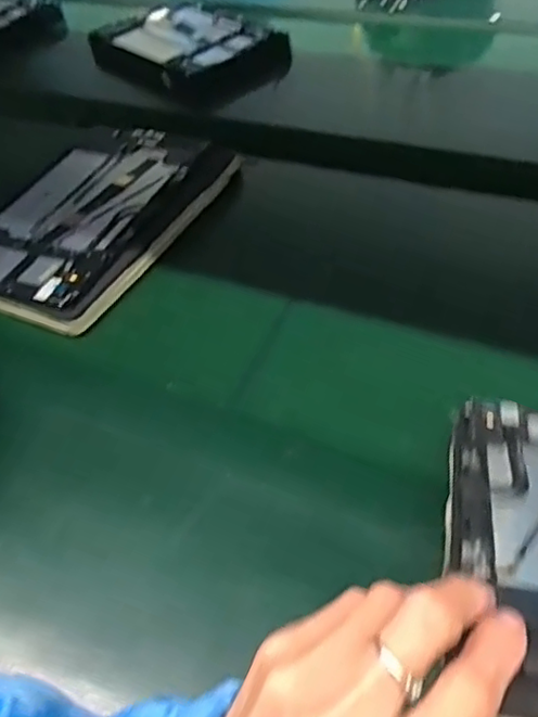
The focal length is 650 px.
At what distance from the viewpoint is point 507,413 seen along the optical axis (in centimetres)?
38.7

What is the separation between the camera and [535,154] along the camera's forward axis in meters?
1.132

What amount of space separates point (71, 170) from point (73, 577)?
1.291 ft

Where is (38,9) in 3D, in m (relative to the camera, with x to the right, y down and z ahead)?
(-0.356, -0.547, 1.004)

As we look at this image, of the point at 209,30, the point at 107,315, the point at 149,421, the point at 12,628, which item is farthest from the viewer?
the point at 209,30

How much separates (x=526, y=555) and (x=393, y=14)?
2.645ft

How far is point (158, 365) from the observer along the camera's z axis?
494 mm

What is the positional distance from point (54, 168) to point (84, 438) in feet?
1.041

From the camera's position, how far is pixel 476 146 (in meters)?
1.125

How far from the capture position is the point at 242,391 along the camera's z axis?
0.458 m

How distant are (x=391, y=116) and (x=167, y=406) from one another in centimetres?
79.8

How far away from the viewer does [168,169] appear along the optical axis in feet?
2.015

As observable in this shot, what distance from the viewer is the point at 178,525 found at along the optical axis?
1.294 feet

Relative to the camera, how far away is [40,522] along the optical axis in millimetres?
413

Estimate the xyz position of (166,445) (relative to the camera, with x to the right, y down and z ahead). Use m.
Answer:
(-0.065, 0.054, 0.434)

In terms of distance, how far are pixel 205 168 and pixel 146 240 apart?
103 mm

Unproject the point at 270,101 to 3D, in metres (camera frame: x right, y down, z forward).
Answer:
(0.004, -0.343, 0.841)

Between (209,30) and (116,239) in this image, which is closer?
(116,239)

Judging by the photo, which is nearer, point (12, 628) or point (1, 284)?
point (12, 628)

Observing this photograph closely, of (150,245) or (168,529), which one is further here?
(150,245)

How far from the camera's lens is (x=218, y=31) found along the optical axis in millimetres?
823

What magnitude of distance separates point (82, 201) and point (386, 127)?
644 millimetres

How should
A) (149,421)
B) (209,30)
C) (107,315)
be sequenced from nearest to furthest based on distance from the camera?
(149,421)
(107,315)
(209,30)
